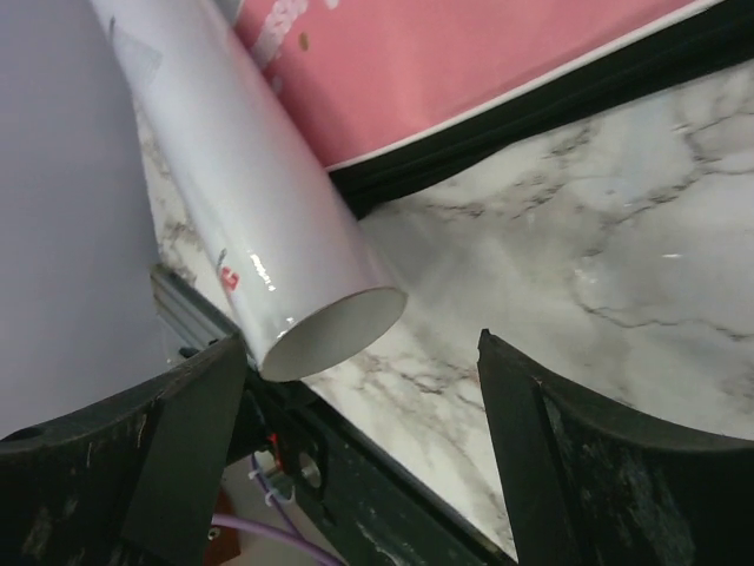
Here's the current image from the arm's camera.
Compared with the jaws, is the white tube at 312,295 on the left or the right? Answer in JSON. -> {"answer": "left"}
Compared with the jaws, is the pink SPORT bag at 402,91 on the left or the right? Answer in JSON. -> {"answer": "right"}
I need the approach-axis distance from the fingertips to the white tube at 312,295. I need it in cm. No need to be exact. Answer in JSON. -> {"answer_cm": 2}
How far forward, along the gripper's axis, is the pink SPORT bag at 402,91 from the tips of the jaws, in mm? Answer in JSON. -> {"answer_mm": 98}
